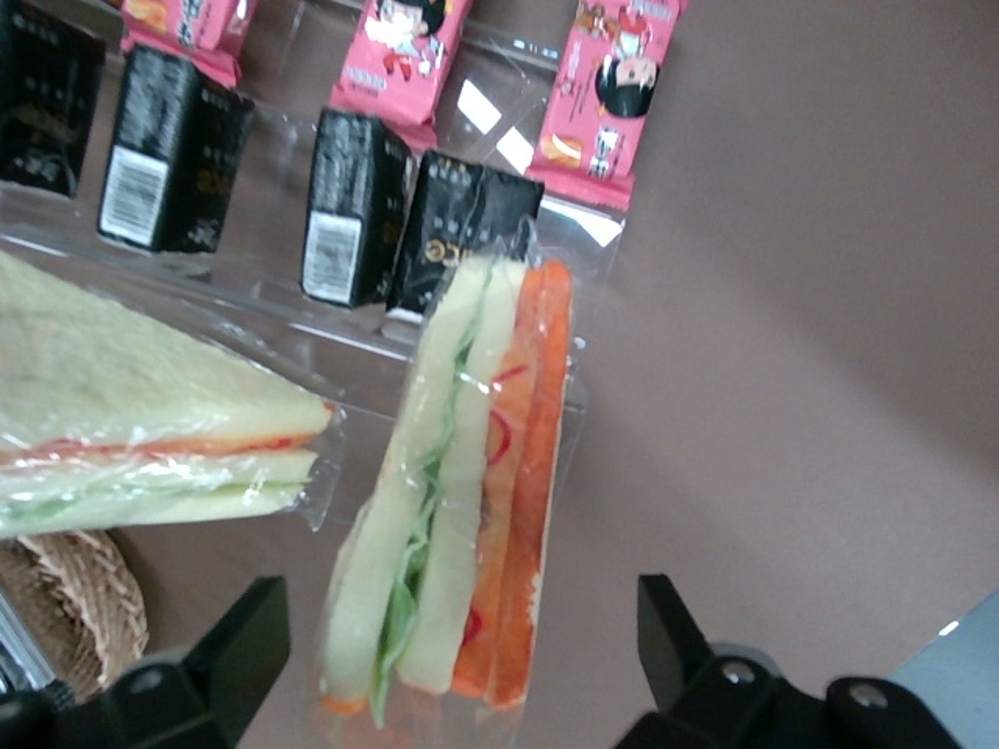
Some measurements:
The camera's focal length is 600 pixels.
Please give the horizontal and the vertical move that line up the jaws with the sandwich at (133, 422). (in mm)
103 left, 36 up
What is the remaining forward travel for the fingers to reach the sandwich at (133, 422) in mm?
29
